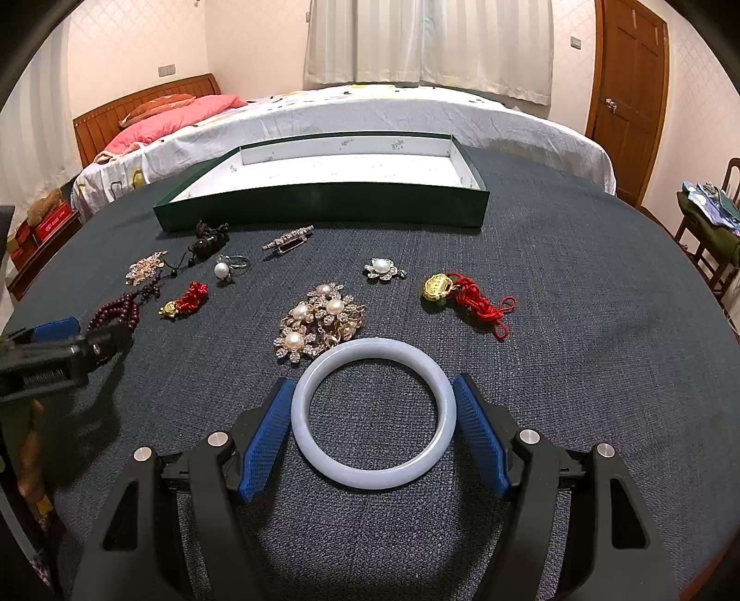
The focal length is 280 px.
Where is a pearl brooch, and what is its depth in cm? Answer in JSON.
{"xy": [384, 270], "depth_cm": 17.2}
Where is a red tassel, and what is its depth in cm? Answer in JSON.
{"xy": [466, 293], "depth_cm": 14.5}
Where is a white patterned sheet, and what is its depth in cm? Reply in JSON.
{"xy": [479, 122], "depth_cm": 45.9}
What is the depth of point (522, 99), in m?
1.276
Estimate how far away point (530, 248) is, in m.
0.198
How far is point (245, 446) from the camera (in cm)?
7.0
